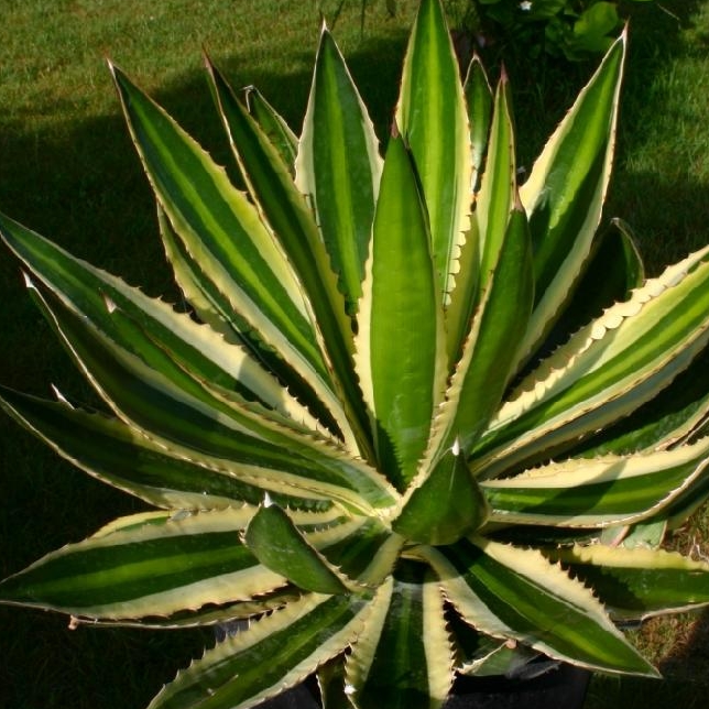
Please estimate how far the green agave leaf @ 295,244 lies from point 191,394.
Roughly 0.14 m
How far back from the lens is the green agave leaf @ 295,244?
Roughly 1.30 m
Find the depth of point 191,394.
Roughly 1.24 m
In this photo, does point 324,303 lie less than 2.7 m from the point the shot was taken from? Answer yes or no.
Yes
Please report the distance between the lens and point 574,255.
Roughly 1.35 m
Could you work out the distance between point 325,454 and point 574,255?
Roughly 0.25 m
